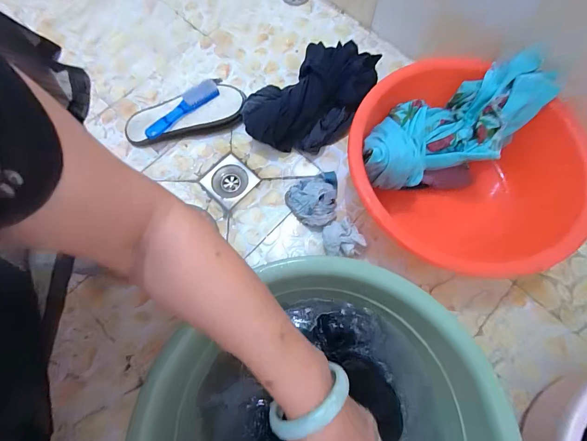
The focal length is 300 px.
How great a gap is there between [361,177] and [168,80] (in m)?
0.518

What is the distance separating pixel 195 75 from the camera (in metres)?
0.707

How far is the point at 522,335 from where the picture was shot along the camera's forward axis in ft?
1.720

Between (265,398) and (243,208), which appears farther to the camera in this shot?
(243,208)

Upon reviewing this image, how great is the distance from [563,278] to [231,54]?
0.829m

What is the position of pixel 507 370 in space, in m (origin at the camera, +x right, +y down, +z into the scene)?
(0.361, 0.253, 0.507)

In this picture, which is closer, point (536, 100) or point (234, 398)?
point (234, 398)

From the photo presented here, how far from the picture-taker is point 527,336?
0.523m

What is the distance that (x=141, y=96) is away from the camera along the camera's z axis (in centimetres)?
68.8

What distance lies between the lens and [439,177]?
608 millimetres

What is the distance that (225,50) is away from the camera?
0.715 metres

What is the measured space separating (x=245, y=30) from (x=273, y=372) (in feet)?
2.585

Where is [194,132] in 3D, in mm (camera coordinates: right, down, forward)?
(-214, -189, 649)

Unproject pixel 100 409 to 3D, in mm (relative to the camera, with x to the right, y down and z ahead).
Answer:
(-331, 323, 514)

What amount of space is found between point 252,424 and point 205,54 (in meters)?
0.757

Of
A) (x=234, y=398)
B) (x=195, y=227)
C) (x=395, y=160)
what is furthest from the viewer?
(x=395, y=160)

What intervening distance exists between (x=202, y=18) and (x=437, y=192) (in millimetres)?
691

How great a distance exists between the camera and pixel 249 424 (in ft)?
1.396

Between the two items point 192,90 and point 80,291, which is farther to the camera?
point 192,90

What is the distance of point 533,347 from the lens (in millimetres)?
515

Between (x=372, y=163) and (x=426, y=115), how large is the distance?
0.161m

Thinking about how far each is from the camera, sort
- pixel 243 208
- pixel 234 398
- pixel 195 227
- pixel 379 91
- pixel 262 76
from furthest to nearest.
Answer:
pixel 262 76, pixel 243 208, pixel 379 91, pixel 234 398, pixel 195 227

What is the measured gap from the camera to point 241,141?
2.168 feet
